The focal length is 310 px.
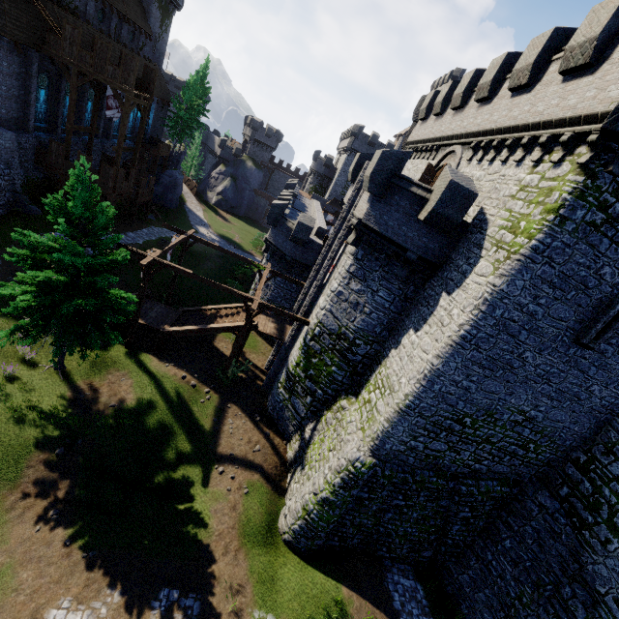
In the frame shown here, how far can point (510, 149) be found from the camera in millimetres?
12422

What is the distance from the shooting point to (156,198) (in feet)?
150

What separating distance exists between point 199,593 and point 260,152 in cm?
6859

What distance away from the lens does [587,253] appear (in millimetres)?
9766

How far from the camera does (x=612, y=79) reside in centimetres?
874

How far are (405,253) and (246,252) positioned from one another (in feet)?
120

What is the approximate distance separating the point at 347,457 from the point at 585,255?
37.9ft

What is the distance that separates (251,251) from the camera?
48656 millimetres

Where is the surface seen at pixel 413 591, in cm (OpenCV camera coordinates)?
(487, 1321, 1450)

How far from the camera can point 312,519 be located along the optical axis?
13875 millimetres

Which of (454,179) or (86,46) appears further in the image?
(86,46)

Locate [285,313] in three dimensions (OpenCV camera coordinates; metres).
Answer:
(-1.41, 0.26, 18.36)

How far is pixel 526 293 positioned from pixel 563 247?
1709mm

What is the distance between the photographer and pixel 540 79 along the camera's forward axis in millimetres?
11906

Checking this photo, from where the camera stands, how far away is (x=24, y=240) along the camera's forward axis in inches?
489

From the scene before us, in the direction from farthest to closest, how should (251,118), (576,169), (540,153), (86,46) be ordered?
(251,118) > (86,46) > (540,153) > (576,169)

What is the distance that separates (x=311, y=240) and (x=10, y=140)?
2292 centimetres

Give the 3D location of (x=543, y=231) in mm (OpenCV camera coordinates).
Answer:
(7276, -2425, 9641)

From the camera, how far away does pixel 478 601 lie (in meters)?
14.0

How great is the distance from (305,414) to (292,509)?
5.15m

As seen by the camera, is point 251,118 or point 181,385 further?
point 251,118

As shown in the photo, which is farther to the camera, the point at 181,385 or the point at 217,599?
the point at 181,385

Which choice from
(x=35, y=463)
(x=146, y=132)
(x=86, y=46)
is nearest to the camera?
(x=35, y=463)
